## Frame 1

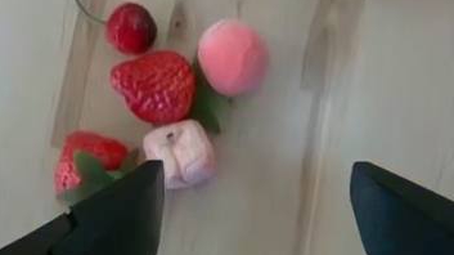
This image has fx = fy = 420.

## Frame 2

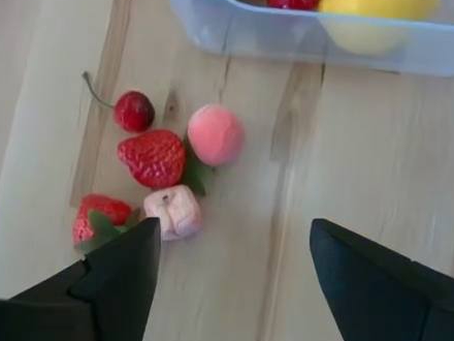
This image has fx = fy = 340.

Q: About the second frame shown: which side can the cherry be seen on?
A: left
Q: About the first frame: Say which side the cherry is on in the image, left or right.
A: left
